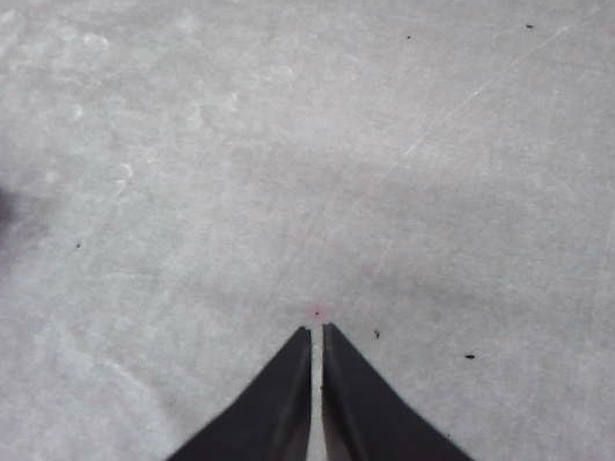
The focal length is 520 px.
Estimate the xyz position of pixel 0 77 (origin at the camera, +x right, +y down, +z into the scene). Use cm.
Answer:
(-22.7, -11.4, 39.0)

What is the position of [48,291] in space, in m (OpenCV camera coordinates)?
(-0.159, 0.037, 0.327)

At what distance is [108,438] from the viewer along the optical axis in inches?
11.60

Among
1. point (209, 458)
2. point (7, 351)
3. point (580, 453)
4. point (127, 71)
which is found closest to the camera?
point (209, 458)

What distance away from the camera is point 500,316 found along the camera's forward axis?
1.004 feet

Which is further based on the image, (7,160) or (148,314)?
(7,160)

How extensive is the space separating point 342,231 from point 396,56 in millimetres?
142

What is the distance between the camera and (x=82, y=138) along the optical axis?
0.366 meters

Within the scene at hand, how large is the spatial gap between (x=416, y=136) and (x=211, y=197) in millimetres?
144

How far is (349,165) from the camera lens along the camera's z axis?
348 millimetres

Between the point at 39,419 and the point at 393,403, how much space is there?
0.279 meters

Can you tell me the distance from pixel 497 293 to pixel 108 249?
24.1 cm

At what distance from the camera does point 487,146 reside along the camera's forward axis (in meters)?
0.347

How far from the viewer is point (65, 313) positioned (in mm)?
321

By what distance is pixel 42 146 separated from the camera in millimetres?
366

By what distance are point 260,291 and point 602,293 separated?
20.3 cm

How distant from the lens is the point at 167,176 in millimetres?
352

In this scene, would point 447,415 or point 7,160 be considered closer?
point 447,415

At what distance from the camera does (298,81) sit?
0.374 m

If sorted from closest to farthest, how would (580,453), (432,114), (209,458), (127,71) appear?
1. (209,458)
2. (580,453)
3. (432,114)
4. (127,71)

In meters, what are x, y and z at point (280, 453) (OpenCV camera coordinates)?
(-0.004, 0.031, 0.074)

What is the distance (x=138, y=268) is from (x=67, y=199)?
7.1 cm

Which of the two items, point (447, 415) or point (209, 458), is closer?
point (209, 458)
